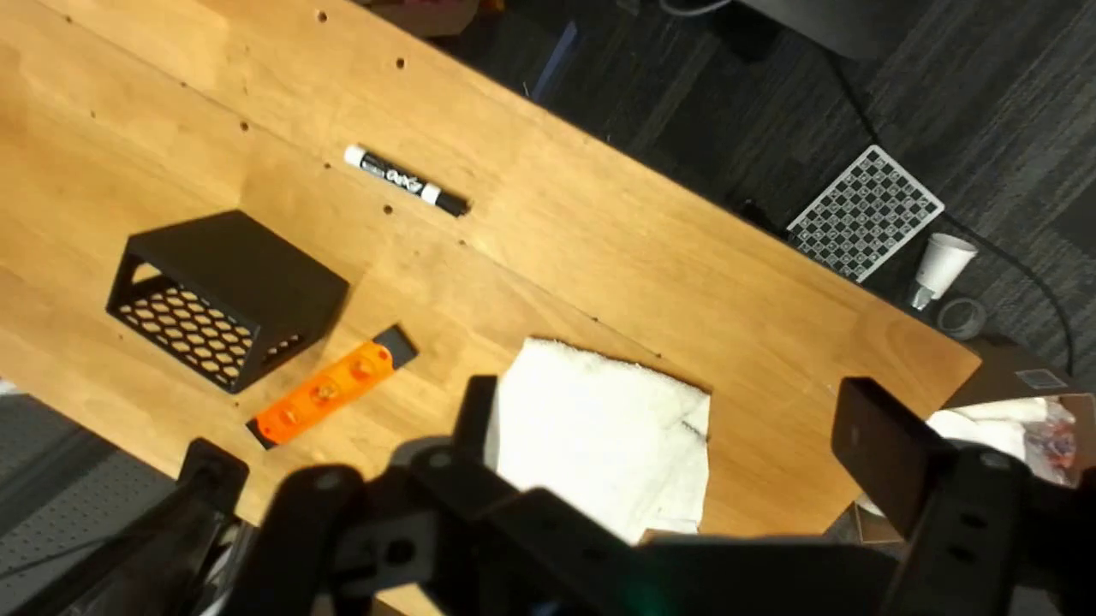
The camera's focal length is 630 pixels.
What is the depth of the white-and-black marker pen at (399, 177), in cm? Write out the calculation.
Real span ~ 12.4 cm
Edge pixels: (345, 150), (467, 211)
Span in pixels = sqrt((467 - 345)**2 + (211 - 150)**2) = 136 px
Depth = focal length * real span / span in pixels = 630 * 12.4 / 136 = 57.4 cm
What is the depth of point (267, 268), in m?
0.573
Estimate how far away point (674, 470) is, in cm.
60.9
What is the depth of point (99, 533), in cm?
126.1
